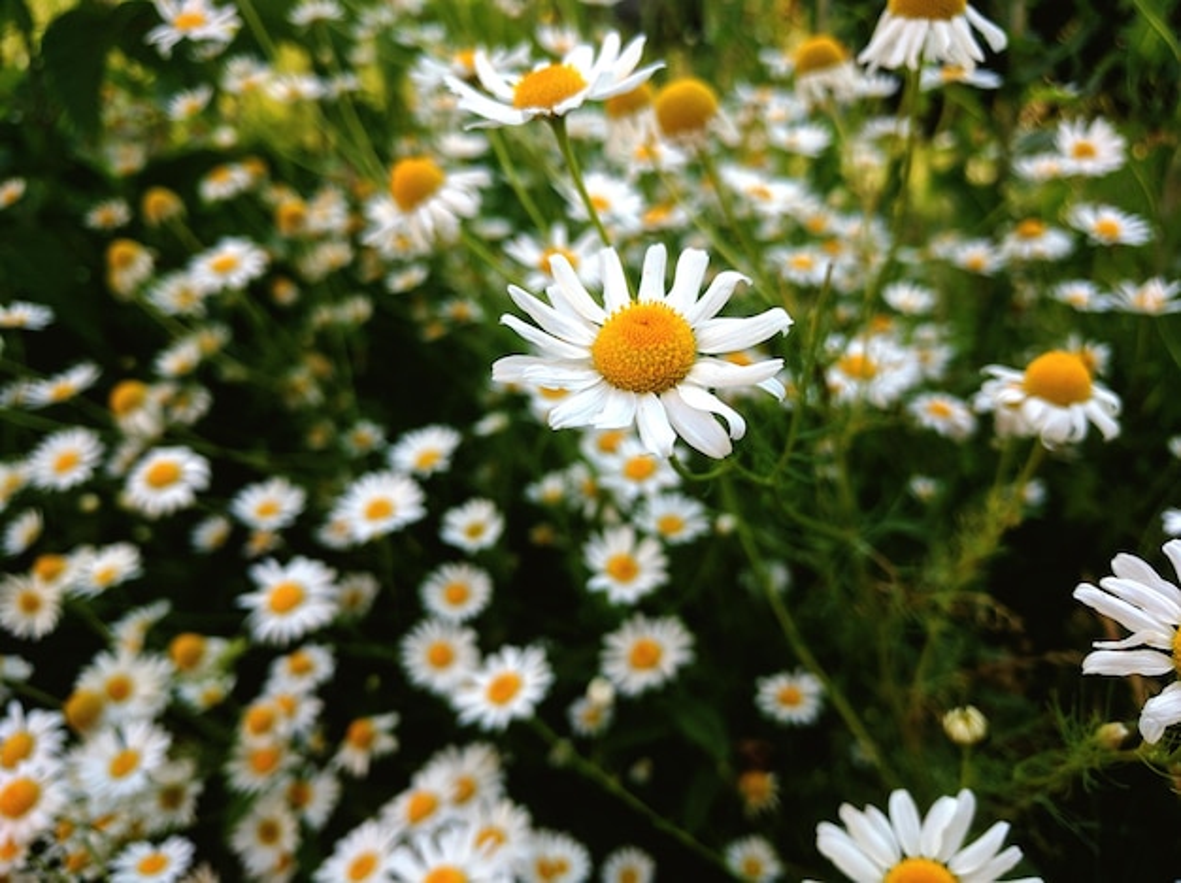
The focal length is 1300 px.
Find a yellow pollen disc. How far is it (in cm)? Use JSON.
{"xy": [644, 348], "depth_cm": 17.2}
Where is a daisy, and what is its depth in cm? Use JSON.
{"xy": [644, 351], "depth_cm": 17.2}
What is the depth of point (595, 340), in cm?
17.8
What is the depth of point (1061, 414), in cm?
21.4
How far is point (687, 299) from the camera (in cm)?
17.8
